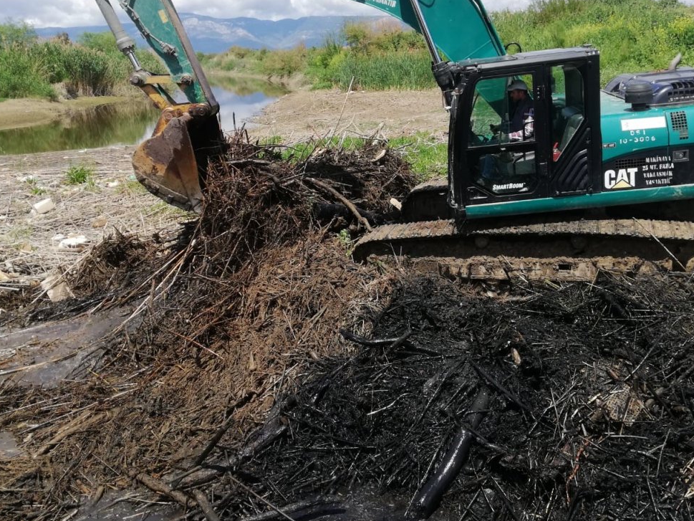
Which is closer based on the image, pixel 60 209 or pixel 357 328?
pixel 357 328

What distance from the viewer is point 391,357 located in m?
4.79

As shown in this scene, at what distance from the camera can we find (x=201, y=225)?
6183 mm

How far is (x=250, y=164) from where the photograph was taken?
255 inches

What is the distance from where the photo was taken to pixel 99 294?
6.82 m

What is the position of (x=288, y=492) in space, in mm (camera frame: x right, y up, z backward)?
(-338, -1335, -4079)

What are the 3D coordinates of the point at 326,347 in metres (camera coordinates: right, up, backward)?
(-0.15, -0.65, -5.25)

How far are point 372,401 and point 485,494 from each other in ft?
3.06

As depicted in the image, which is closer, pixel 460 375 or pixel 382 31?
pixel 460 375

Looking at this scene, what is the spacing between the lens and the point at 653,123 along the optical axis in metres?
5.64

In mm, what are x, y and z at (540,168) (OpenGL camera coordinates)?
(1613, 765, -5732)

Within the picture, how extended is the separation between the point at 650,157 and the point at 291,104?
19004 millimetres

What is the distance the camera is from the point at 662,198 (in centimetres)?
582

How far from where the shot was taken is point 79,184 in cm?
1102

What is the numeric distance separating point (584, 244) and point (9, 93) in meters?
25.8

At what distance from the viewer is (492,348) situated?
15.1 feet

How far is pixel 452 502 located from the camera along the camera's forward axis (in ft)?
12.8

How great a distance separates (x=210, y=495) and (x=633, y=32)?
18982 millimetres

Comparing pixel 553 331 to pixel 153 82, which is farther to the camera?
pixel 153 82

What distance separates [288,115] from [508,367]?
16634 mm

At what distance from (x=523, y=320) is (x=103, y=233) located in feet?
17.9

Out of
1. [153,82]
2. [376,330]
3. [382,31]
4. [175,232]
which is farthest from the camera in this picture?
[382,31]

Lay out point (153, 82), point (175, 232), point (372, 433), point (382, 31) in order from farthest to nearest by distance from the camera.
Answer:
point (382, 31)
point (175, 232)
point (153, 82)
point (372, 433)
